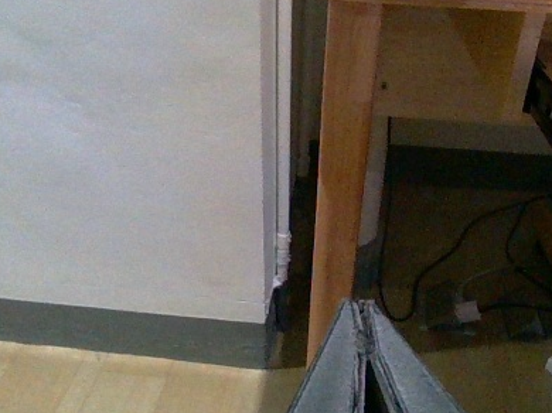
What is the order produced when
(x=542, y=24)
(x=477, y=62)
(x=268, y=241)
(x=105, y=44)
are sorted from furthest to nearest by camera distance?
(x=268, y=241)
(x=105, y=44)
(x=477, y=62)
(x=542, y=24)

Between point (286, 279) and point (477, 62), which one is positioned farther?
point (286, 279)

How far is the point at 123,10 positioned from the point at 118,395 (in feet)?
2.081

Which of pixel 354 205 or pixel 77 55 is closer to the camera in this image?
pixel 354 205

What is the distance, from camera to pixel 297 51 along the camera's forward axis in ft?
2.703

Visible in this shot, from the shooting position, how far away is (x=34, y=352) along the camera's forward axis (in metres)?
1.057

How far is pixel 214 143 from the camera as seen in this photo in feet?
2.597

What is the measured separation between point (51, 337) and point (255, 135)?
573 mm

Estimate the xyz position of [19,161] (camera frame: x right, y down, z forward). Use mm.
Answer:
(-375, -65, 841)

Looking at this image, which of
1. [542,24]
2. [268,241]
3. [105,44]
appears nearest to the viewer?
[542,24]

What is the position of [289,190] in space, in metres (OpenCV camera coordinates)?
(0.023, -0.027, 0.920)

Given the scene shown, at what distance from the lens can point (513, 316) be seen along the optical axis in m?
1.140

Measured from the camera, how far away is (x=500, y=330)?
3.662 feet

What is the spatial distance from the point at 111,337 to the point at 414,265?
67.4cm

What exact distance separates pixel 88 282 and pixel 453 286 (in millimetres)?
754

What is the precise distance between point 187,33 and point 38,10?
0.616ft

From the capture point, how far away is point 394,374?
7.8 centimetres

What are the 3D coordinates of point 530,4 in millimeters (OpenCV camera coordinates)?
(163, -129, 351)

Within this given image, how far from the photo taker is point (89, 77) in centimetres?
75.5

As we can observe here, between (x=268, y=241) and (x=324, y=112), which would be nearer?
(x=324, y=112)

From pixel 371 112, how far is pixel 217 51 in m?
0.352

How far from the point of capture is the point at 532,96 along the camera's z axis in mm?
391

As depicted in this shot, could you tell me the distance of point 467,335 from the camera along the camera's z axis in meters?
1.100
